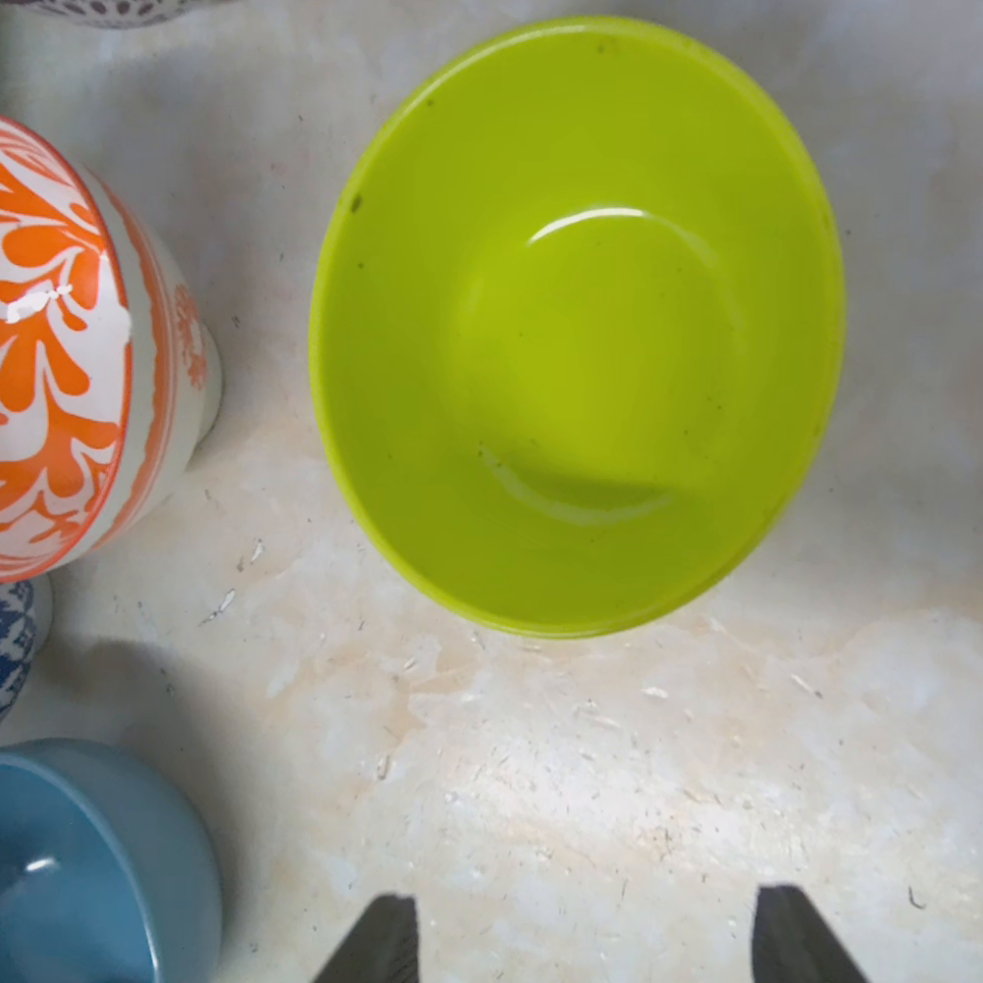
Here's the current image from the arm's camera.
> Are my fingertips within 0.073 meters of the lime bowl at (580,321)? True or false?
false
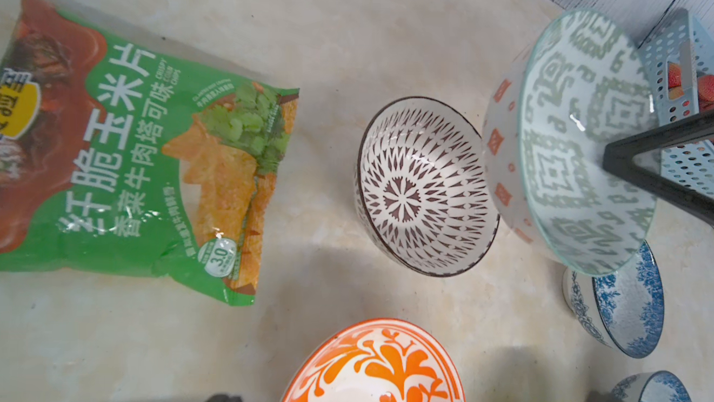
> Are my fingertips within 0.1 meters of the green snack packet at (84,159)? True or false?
false
